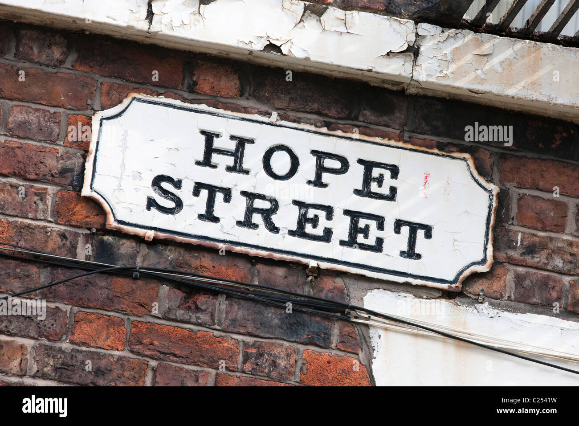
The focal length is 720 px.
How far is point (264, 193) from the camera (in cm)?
141.4
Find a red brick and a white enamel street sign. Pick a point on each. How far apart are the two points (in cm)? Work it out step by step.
Red brick: at (104, 291), depth ≈ 139.6 cm
White enamel street sign: at (291, 190), depth ≈ 141.9 cm
Difference across the image ≈ 41.4 cm
Depth difference = 141.9 − 139.6 = 2.3 cm
Distance = √(difference across the image² + depth difference²) = √(41.4² + 2.3²) = 41.5 cm
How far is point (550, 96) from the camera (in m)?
1.39
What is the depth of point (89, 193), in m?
1.39
